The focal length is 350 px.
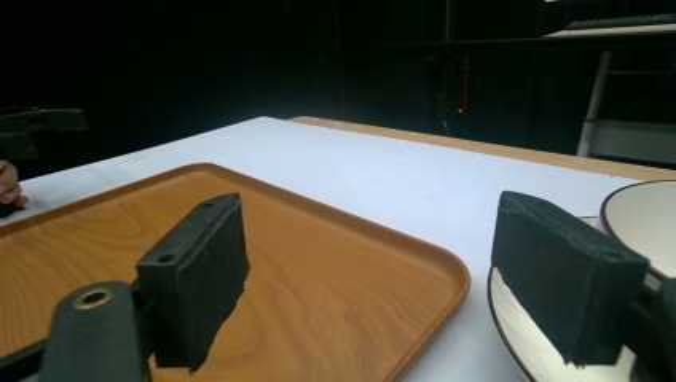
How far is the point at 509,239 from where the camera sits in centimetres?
9.1

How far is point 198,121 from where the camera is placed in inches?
44.22

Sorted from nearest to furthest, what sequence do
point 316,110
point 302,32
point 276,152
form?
point 276,152
point 302,32
point 316,110

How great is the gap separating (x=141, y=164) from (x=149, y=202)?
0.167m

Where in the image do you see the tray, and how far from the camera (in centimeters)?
[263,263], 25.7 centimeters

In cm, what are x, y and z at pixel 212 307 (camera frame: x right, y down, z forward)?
(-2.7, 2.5, 7.5)

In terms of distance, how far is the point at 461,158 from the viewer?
0.420m

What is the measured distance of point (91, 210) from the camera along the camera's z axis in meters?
0.371

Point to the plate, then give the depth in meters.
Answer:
(510, 335), 0.151 meters

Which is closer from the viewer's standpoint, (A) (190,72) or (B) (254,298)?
(B) (254,298)

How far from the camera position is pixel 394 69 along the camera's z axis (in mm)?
1611

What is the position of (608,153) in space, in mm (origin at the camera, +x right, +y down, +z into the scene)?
(1124, -154, 1427)

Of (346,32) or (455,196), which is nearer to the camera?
(455,196)

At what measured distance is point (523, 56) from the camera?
152.9 centimetres

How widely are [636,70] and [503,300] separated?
5.561 ft

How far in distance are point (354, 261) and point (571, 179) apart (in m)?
0.250

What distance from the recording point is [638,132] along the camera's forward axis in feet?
4.361

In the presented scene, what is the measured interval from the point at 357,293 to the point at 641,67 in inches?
67.77

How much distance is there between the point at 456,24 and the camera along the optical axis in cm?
186.6
